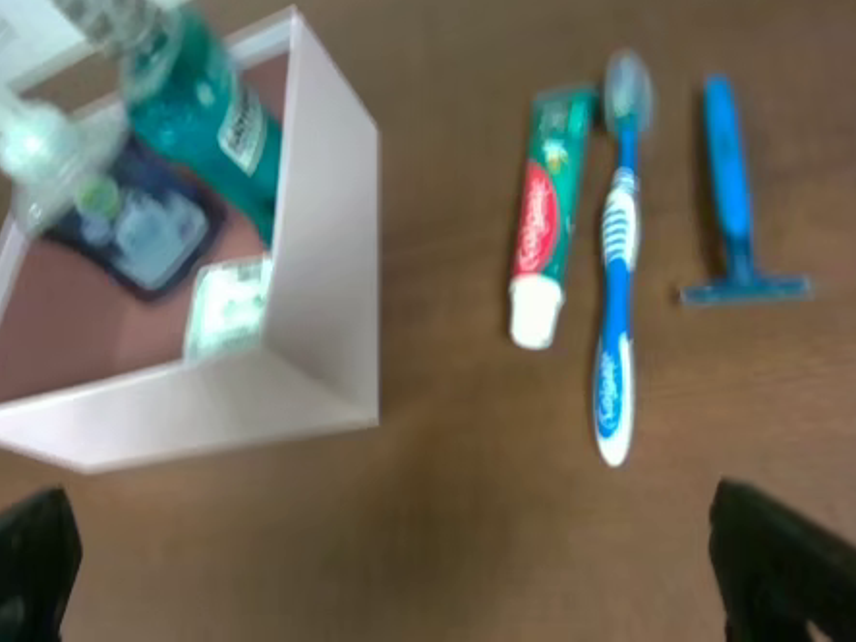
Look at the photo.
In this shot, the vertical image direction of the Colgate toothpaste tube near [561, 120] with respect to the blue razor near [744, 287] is up.
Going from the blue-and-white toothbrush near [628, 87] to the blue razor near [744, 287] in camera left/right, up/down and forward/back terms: 2.4 cm to the right, 9.4 cm down and 5.2 cm back.
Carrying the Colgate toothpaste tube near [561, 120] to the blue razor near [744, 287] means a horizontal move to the right in the frame.
